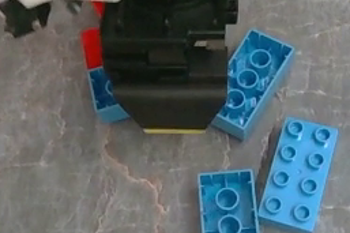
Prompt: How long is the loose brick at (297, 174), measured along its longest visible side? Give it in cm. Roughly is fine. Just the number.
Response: 6

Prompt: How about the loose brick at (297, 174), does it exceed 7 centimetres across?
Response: no

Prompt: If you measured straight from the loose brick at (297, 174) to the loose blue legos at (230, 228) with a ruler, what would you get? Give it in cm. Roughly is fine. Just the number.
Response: 5

